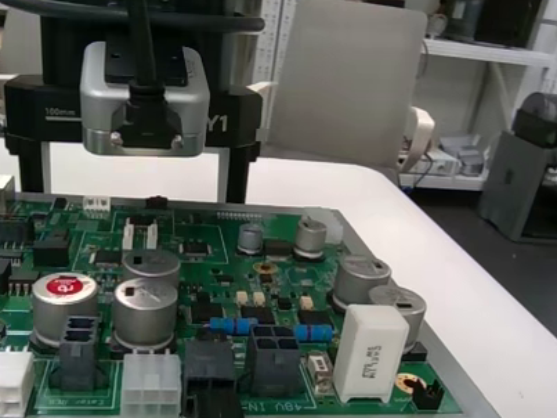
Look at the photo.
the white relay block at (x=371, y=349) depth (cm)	13
